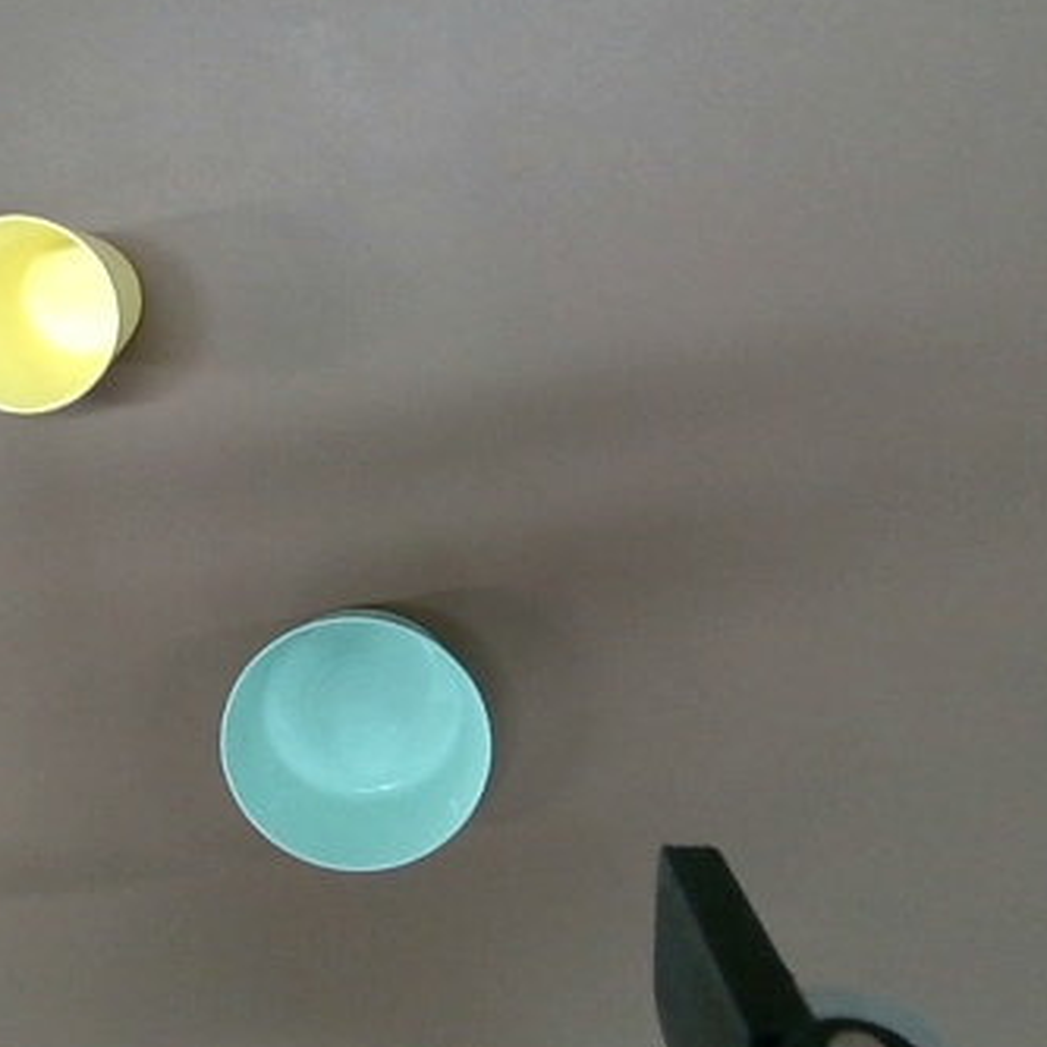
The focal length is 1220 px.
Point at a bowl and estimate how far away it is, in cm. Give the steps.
Pixel: (360, 740)
Opposite edges: (262, 649), (451, 838)
Apparent size = √((451 − 262)² + (838 − 649)²) = 267 px
Real size ≈ 12.0 cm
Depth = focal length × real size / apparent size = 1220 × 12.0 / 267 = 54.8 cm
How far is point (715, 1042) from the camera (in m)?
0.122
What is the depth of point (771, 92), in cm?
52.0
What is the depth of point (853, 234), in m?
0.529
